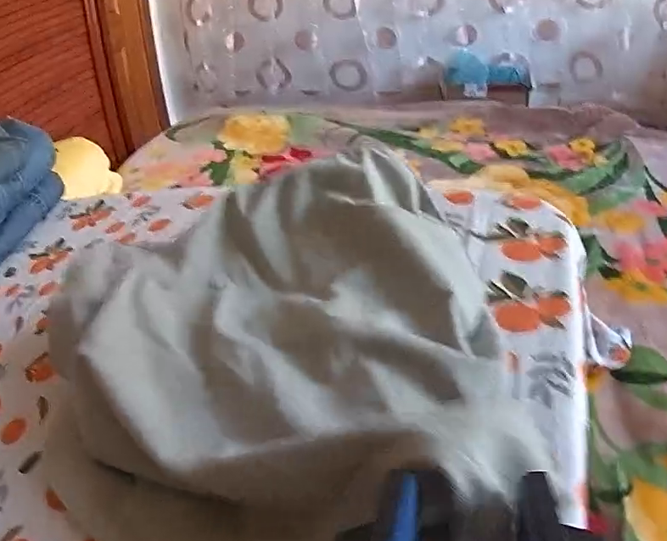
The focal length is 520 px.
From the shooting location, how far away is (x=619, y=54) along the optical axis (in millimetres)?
1769

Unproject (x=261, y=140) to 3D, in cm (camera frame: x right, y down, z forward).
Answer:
(-19.7, -34.0, 134.3)

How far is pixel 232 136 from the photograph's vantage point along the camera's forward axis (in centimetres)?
136.9

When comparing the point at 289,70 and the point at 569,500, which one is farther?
the point at 289,70

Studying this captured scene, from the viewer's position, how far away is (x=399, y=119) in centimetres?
140.6

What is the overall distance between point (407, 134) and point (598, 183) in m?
0.503

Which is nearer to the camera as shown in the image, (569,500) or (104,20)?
(569,500)

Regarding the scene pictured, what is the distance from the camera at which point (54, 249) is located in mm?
519

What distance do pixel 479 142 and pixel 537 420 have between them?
1.087 metres

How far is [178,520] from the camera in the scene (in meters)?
0.230

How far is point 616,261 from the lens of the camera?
30.22 inches

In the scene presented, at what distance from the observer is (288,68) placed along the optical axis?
2.257 metres

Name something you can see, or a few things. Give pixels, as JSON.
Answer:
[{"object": "pants", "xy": [276, 337]}]

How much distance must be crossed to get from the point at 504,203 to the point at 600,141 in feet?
3.211

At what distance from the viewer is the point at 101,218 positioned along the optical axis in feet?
1.846

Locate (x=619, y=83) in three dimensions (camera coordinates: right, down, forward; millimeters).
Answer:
(1109, -821, 1829)

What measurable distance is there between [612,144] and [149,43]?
1369 mm

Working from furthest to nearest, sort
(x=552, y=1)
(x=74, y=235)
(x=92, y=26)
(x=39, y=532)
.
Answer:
(x=552, y=1)
(x=92, y=26)
(x=74, y=235)
(x=39, y=532)
